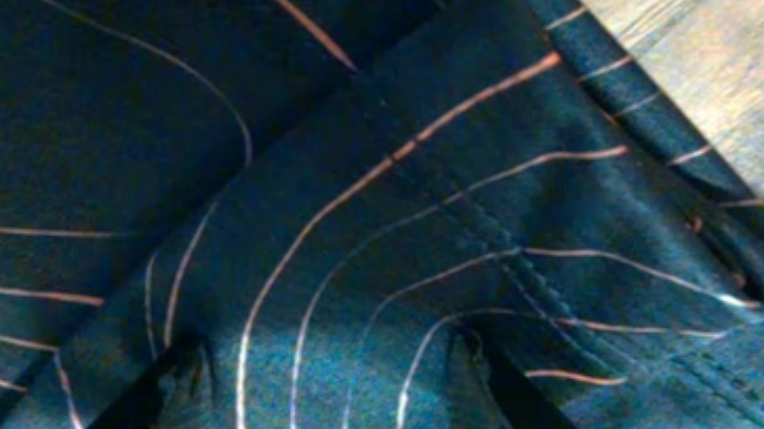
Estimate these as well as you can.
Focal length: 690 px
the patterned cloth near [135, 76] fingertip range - 49 millimeters
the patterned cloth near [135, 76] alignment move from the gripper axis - 23 millimeters left; 43 millimeters up
